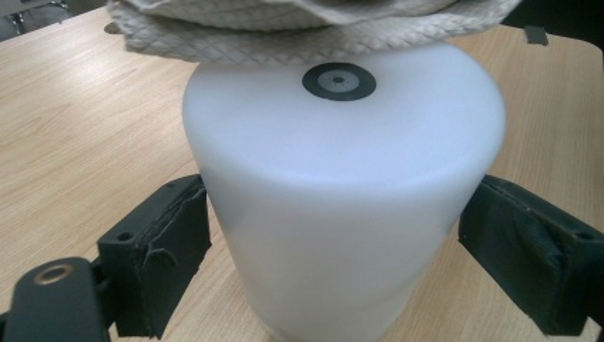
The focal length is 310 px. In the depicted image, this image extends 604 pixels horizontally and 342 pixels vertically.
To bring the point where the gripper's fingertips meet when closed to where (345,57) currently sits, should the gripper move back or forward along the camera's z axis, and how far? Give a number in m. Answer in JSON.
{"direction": "back", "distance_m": 0.038}

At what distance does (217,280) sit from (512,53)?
381 millimetres

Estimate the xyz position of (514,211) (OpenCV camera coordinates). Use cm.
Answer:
(4.7, 0.9, 6.7)

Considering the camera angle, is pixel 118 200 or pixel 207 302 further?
pixel 118 200

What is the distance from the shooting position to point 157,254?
0.069 m

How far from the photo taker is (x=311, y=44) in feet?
0.237

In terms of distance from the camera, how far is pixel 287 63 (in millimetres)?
72

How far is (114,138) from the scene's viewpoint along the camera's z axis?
0.797 ft

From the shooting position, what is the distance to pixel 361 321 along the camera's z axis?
98mm

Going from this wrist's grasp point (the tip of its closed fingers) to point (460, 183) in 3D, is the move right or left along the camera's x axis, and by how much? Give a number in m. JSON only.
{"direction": "right", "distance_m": 0.018}

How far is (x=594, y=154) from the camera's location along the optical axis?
0.759 feet

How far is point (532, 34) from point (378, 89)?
42.8 cm

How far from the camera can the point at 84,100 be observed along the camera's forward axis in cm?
27.8

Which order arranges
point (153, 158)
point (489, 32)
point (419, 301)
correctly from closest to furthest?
point (419, 301), point (153, 158), point (489, 32)

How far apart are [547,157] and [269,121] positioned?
0.255 meters

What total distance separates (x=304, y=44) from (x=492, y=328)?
0.522 ft

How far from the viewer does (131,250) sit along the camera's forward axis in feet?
0.198

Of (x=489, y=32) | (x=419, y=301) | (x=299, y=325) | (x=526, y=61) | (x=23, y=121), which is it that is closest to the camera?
(x=299, y=325)

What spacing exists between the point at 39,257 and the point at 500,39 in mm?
478

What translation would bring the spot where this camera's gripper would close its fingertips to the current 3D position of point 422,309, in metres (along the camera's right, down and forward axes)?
(0.050, 0.063, 0.041)

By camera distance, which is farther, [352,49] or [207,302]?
[207,302]

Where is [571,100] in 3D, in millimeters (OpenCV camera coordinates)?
(248, -64, 279)

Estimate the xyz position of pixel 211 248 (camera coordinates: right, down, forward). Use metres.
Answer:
(-0.052, 0.045, 0.178)

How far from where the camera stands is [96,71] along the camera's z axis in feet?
1.025

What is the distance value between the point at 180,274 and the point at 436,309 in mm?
132

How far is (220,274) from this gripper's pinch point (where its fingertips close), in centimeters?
9.3

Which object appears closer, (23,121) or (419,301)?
(419,301)
